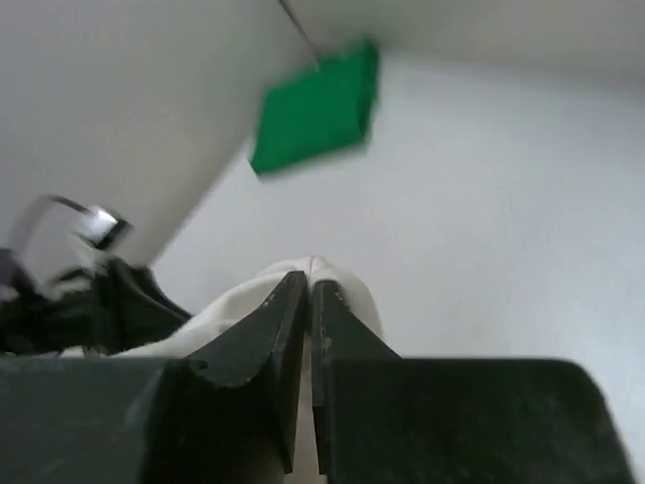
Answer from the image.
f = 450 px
Assess if the point at [134, 133] is at a larger distance from the camera than the point at [73, 393]. yes
Depth to the point at [489, 67], please. A rough figure will do. 0.59 m
The point at [36, 263] is how far from the camera? A rough figure will do. 0.74 m
what's the real distance the point at [489, 67] to the point at [36, 263]
A rough figure will do. 0.76 m
Judging by depth only, is the point at [169, 274] nearer to the viewer than the point at [626, 209]? no
